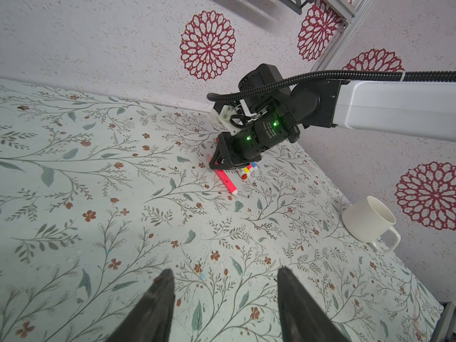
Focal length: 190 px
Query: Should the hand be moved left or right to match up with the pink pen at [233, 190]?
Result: right
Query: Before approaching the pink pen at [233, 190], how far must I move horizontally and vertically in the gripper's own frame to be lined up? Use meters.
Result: right by 0.02 and down by 0.15
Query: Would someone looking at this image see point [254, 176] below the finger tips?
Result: no
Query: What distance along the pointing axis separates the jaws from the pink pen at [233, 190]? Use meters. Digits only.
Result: 0.30
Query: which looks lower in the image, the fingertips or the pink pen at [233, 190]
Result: the fingertips
